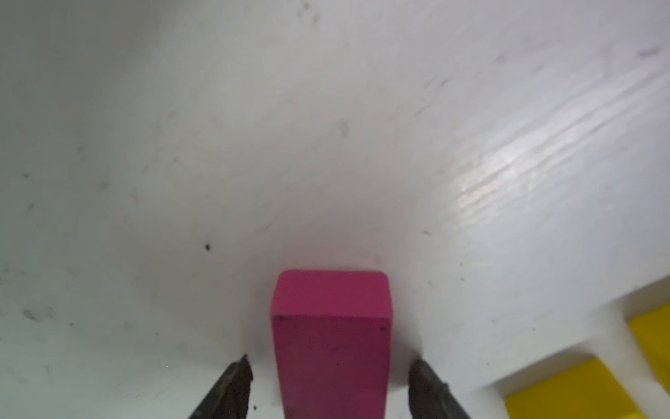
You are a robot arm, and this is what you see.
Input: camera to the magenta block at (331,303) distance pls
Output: 74 mm
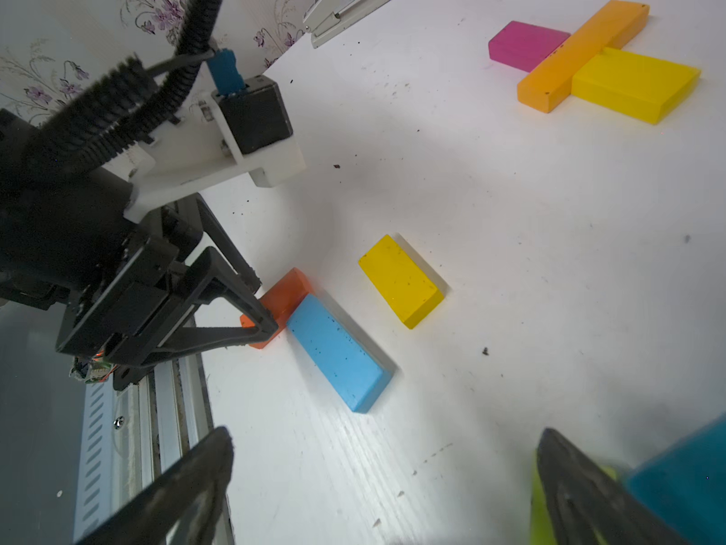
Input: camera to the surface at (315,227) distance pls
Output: 281 mm
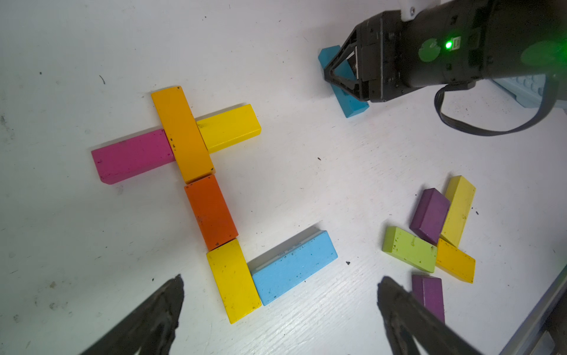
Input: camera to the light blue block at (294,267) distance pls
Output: 193 mm
